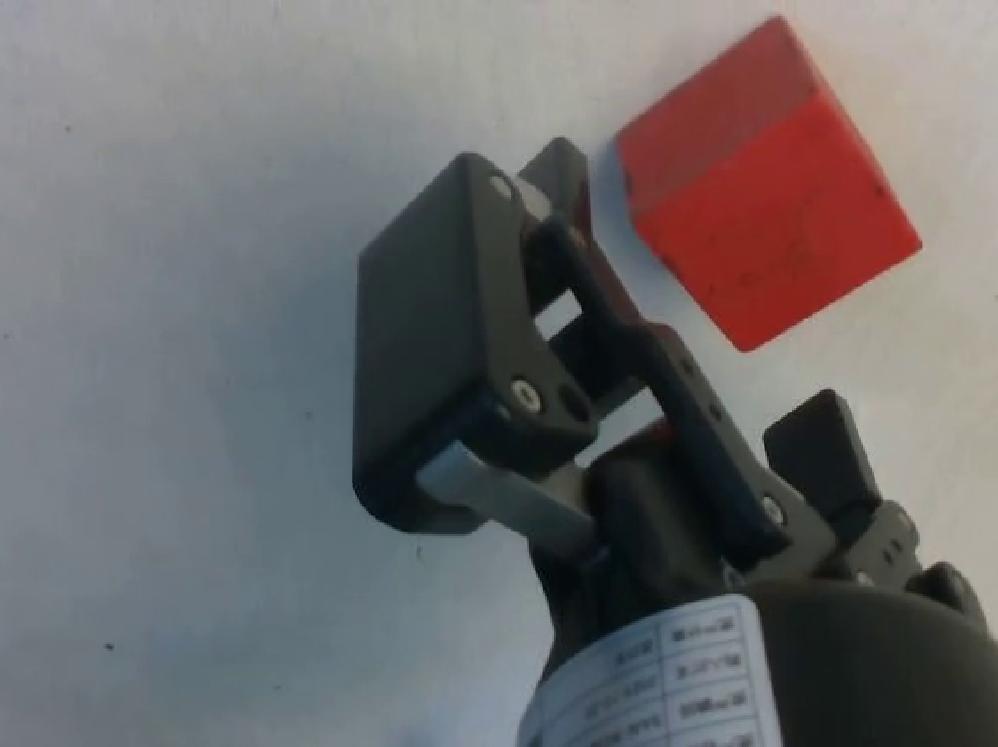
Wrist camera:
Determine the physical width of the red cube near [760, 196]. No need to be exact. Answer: 5 cm
